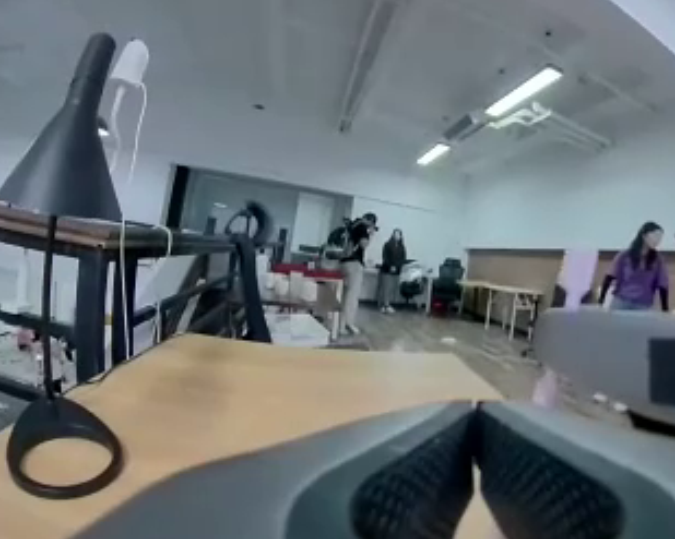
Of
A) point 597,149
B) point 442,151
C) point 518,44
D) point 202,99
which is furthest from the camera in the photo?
point 202,99

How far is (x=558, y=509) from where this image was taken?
5.8 centimetres

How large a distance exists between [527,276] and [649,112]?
2.745 metres

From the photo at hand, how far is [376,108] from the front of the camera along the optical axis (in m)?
4.815

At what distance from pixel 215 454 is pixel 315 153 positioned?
5.333 meters

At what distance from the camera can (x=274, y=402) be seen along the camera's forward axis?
1.993 feet

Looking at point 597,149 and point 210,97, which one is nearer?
point 597,149

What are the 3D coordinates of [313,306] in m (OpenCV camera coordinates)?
(-0.126, 0.191, 1.774)

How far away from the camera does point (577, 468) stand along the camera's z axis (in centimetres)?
5.4

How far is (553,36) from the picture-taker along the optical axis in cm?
206.6

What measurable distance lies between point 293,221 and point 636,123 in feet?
16.958

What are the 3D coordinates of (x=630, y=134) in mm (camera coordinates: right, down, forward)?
(3099, -1503, 2422)

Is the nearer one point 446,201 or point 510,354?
point 510,354

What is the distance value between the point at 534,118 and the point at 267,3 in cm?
308.9

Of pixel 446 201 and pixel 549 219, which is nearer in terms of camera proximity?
pixel 549 219

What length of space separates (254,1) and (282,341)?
3510 millimetres

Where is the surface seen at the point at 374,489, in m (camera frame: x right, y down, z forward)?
(0.006, 0.053, 0.073)

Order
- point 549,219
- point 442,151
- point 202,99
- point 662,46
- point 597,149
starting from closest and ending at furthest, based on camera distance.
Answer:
point 662,46, point 597,149, point 549,219, point 442,151, point 202,99

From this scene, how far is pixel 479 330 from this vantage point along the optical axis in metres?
4.391

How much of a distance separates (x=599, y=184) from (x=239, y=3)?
455.6 centimetres

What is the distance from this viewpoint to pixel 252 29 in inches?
135.45

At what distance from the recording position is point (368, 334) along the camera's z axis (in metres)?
4.003

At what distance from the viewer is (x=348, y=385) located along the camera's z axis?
28.08 inches
